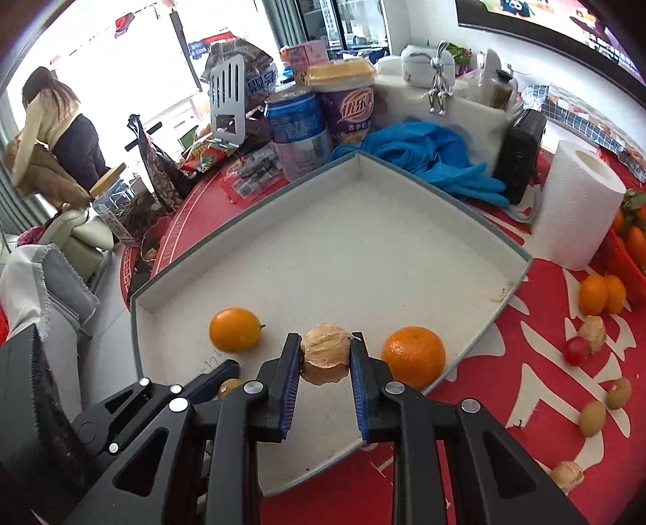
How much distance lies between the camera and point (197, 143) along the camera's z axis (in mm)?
380

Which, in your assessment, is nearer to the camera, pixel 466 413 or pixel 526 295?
pixel 466 413

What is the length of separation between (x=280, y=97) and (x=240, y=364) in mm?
259

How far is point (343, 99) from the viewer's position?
0.709 feet

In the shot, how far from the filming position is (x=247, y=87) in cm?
31.1

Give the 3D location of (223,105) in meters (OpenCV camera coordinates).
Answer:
(-0.152, -0.253, 0.283)

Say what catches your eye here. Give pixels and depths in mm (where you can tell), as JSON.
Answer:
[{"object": "tangerine", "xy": [414, 355], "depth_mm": 121}, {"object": "paper roll", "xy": [577, 218]}, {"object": "tray", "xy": [363, 250], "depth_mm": 207}, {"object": "cherry tomato", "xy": [576, 350]}, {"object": "papery husked fruit", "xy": [325, 353], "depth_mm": 105}]

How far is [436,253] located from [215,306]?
0.194 m

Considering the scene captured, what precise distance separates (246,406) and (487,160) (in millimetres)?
280

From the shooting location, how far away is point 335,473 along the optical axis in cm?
11.6

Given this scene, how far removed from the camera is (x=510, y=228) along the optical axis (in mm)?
193

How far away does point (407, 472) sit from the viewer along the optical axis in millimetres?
44

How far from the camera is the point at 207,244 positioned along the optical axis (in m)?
0.217

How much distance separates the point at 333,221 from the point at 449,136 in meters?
0.155

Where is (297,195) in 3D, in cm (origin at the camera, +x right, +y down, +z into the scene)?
(-2.8, -8.1, 24.2)

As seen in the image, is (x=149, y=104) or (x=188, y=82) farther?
(x=188, y=82)

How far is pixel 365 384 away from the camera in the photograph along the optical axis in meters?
0.079

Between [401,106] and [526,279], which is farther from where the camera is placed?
[401,106]
